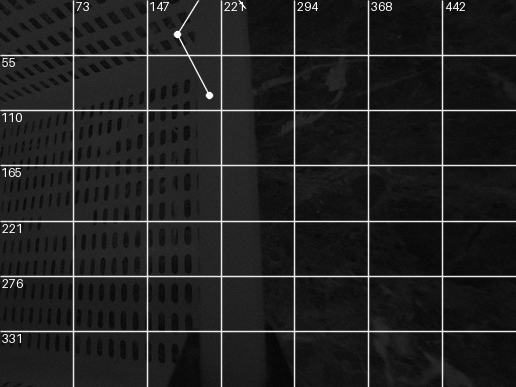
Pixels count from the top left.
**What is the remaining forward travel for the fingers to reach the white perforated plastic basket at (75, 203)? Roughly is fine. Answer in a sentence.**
Only counting the approach direction, the white perforated plastic basket at (75, 203) is forward of the fingertip plane by 142 mm.

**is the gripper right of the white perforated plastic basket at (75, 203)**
yes

